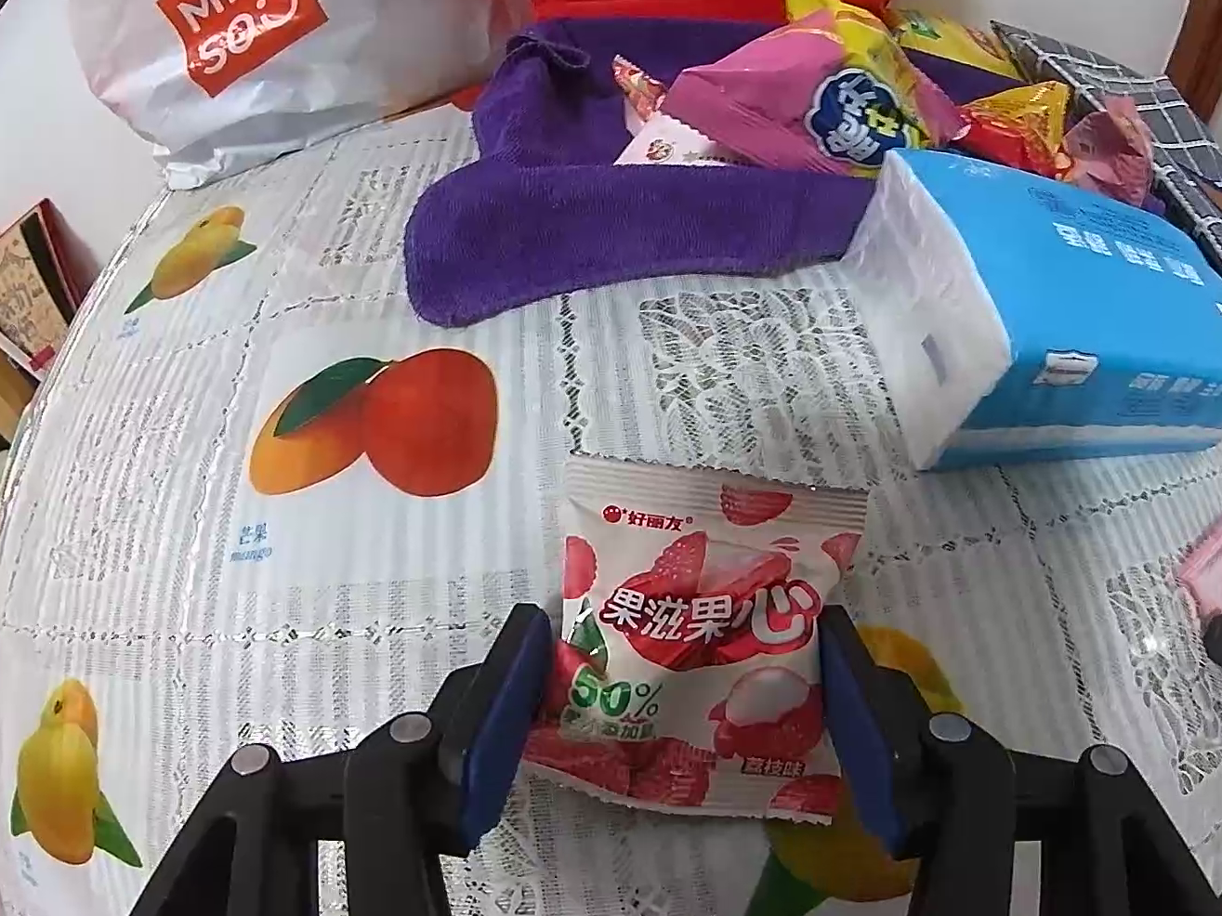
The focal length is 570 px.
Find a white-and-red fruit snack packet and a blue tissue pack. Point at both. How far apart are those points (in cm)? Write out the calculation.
White-and-red fruit snack packet: at (686, 687), depth ≈ 10.0 cm
Blue tissue pack: at (1042, 319), depth ≈ 10.8 cm
Gap in the image plane ≈ 11.0 cm
Depth gap = 10.8 - 10.0 = 0.8 cm
Distance = sqrt(gap in the image plane^2 + depth gap^2) = sqrt(11.0^2 + 0.8^2) = 11.0 cm
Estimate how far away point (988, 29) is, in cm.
32.1
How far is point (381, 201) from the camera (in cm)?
20.5
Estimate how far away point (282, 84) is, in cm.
19.9
